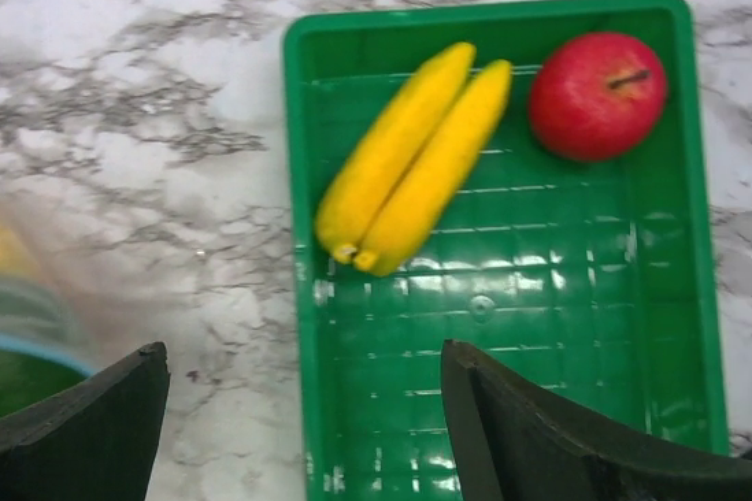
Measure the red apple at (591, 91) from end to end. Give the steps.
Real size: about 7.3 cm
Endpoints: (554, 54), (640, 140)
Size in the image = sqrt((640 - 554)^2 + (140 - 54)^2) = 122 px
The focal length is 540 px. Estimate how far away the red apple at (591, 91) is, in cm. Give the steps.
Depth = focal length * real size / size in the image = 540 * 7.3 / 122 = 32.3 cm
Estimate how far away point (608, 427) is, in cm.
8.5
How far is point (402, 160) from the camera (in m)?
0.35
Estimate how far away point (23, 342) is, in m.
0.24
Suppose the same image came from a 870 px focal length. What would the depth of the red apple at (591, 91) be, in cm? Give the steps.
Depth = focal length * real size / size in the image = 870 * 7.3 / 122 = 52.1 cm
